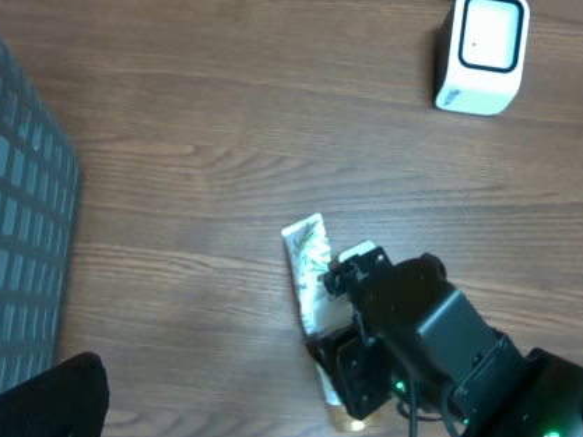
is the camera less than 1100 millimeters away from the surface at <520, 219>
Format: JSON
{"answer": true}
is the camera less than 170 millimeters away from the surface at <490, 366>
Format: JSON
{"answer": false}
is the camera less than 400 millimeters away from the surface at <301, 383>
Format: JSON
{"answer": false}
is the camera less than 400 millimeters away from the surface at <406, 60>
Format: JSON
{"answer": false}
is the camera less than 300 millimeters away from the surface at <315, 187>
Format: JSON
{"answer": false}
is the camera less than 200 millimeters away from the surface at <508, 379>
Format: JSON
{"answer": false}
